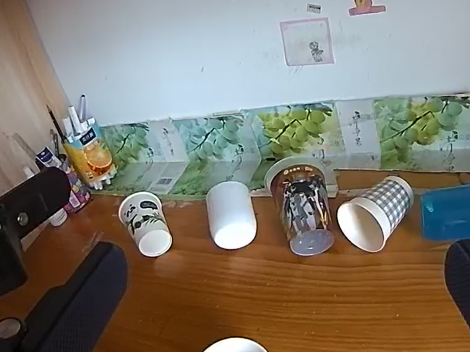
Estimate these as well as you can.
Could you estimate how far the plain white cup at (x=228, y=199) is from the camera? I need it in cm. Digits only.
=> 53
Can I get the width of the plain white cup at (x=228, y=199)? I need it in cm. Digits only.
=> 6
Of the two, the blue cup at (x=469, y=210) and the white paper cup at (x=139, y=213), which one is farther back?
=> white paper cup
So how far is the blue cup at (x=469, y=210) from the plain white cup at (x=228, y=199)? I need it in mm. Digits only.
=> 319
